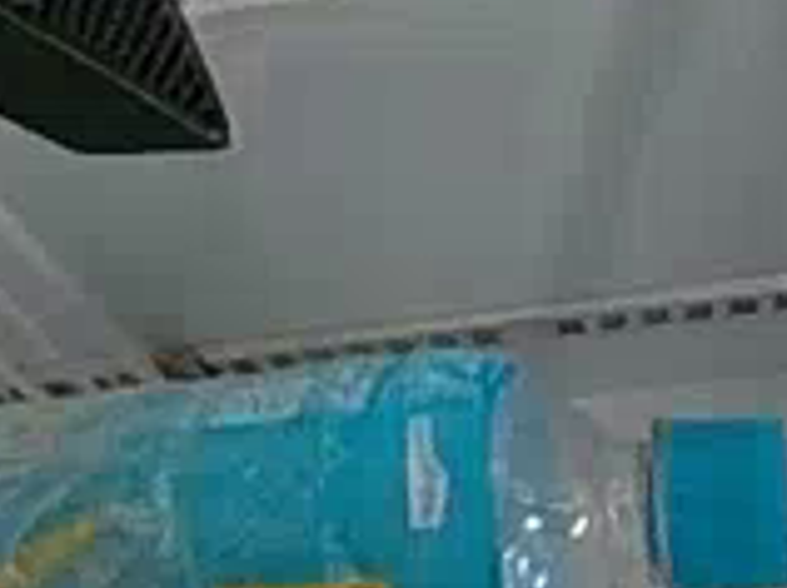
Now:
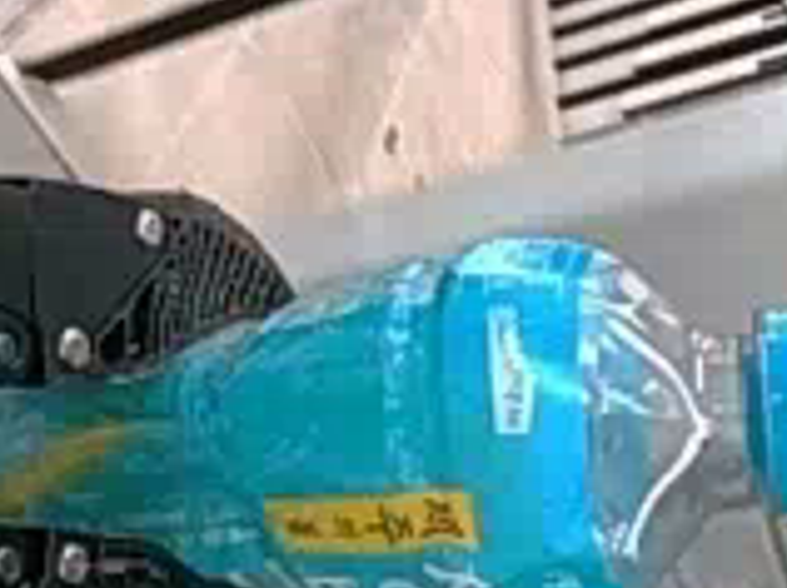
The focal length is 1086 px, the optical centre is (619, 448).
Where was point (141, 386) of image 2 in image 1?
moved
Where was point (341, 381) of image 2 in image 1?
moved
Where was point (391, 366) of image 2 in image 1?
moved
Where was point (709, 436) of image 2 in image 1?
moved
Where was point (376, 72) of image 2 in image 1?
out of view
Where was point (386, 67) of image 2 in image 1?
out of view
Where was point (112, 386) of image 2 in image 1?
moved
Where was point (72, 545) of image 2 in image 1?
moved
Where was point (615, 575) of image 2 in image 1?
moved
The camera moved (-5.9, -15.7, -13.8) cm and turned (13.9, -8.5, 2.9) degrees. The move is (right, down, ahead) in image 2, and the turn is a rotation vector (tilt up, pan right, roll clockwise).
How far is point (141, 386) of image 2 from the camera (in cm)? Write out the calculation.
Same point in image 1: it moved, so can't triangulate
Depth by eye ~ 13.3 cm
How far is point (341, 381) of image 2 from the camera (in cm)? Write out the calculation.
Same point in image 1: it moved, so can't triangulate
Depth by eye ~ 11.4 cm
